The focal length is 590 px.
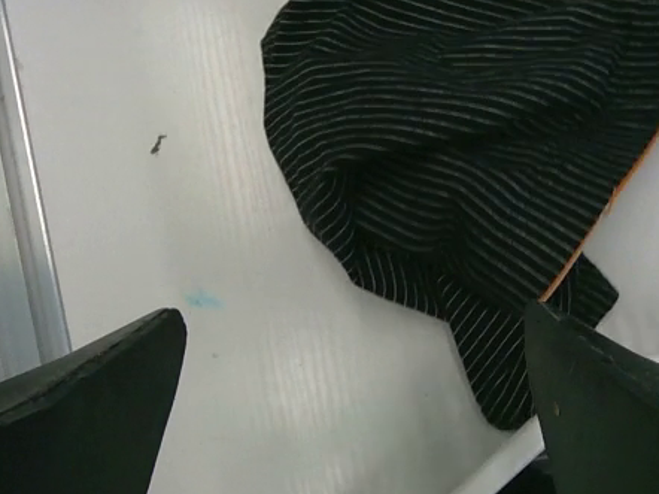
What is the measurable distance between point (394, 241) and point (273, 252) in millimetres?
83

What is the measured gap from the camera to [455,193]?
0.778ft

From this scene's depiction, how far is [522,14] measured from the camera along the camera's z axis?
267 mm

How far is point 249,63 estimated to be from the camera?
31.3 cm

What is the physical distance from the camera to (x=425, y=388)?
0.296 metres

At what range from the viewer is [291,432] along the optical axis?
0.308 meters

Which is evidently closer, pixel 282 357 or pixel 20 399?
pixel 20 399

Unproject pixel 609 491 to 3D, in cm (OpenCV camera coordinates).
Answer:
(4.6, 4.0, 9.3)

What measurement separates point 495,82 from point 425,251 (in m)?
0.078

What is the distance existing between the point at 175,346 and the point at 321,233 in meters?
0.119

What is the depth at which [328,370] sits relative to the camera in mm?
305

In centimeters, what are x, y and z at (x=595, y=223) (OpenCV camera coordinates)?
(10.7, -1.0, 23.0)

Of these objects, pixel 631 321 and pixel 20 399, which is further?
pixel 631 321

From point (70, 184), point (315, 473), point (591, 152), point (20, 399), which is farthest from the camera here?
point (70, 184)

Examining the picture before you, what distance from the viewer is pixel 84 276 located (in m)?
0.329

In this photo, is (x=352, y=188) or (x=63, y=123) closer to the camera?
(x=352, y=188)

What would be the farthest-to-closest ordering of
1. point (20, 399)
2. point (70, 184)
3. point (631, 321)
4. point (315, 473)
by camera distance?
1. point (70, 184)
2. point (315, 473)
3. point (631, 321)
4. point (20, 399)

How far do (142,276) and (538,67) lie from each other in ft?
0.738

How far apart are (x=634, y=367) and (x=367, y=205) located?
165 mm

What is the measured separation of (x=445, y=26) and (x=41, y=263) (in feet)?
0.810

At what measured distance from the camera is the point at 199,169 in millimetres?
318

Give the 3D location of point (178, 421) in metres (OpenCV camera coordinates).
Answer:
(-0.080, 0.092, 0.319)

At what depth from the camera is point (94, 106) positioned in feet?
1.077
